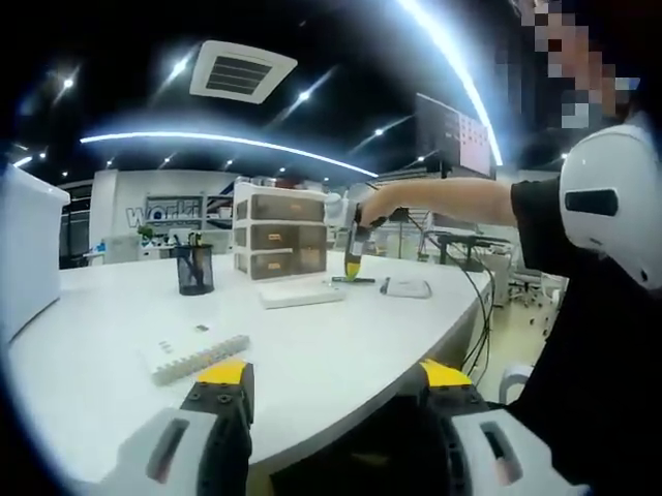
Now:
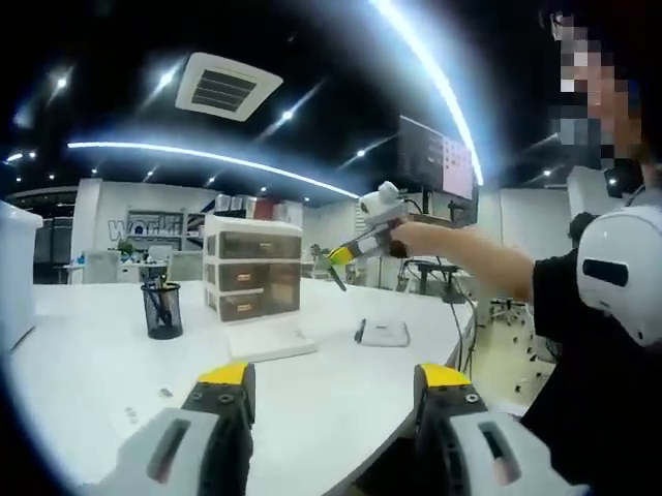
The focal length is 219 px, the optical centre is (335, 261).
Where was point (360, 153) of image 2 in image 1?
[378, 132]
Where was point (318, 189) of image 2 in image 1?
[336, 168]
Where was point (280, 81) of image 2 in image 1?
[295, 63]
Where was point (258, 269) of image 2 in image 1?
[287, 230]
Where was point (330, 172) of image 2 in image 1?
[348, 150]
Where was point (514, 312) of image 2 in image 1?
[531, 295]
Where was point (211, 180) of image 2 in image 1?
[229, 162]
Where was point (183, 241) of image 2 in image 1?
[203, 223]
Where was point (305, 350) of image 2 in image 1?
[334, 298]
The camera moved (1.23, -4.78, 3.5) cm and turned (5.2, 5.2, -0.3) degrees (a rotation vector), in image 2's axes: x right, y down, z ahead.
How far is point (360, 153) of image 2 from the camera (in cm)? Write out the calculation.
Same point in image 1: (378, 132)
Lens distortion: too large to triangulate
Depth ≈ 360.3 cm
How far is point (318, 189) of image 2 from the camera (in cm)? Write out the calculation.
Same point in image 1: (336, 168)
Lens distortion: small
Corrected for the turn = (336, 168) rotated by (-5.2, -5.2, 0.3) degrees = (317, 190)
Disparity in x = 317 − 318 = -1 px, too small to triangulate
Depth ≈ 556.9 cm
